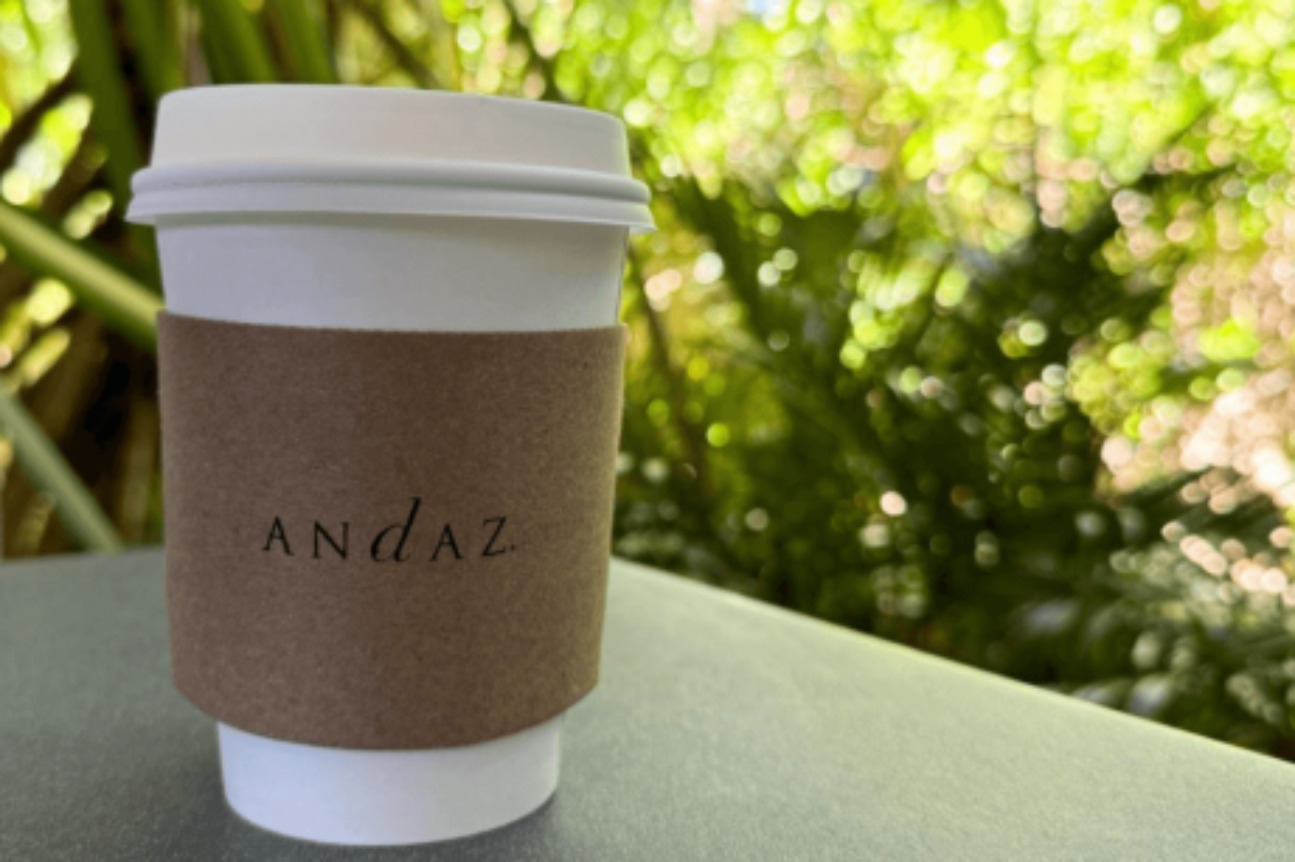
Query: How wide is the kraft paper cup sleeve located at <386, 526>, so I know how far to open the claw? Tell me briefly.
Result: It measures about 79mm.
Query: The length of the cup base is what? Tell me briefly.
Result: Probably 61mm.
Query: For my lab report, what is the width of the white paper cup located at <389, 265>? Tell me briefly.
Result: 77mm, roughly.
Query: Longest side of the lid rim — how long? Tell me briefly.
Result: Maybe 86mm.
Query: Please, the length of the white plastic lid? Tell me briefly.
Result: Somewhere around 80mm.
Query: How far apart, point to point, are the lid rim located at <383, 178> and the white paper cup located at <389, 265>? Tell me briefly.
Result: Roughly 16mm.
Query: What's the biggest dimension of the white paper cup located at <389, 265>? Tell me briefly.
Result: That's around 132mm.
